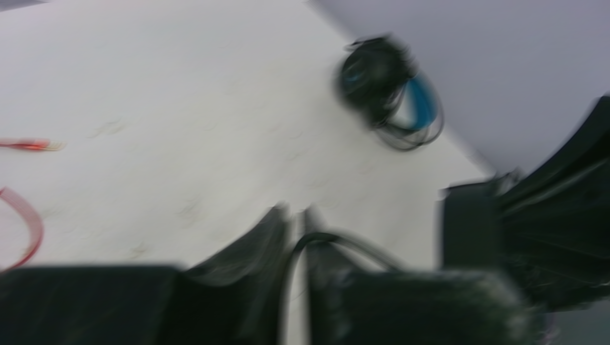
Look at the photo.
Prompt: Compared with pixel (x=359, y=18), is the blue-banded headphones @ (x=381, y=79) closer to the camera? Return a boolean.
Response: True

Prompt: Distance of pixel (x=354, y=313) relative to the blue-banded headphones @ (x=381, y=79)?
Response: 52.2 cm.

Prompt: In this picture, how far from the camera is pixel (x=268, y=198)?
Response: 42.2 cm.

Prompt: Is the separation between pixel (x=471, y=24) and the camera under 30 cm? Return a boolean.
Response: False

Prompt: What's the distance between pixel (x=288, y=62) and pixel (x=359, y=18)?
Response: 26.3 cm.

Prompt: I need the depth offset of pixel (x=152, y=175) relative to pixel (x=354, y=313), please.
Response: 34.1 cm.

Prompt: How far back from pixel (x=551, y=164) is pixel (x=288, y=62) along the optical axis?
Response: 36.6 cm.

